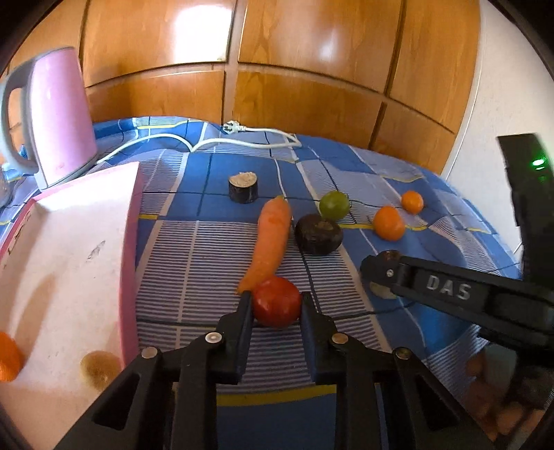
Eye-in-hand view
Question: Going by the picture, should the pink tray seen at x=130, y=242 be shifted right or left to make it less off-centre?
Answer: right

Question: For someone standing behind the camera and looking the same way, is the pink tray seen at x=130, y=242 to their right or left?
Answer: left

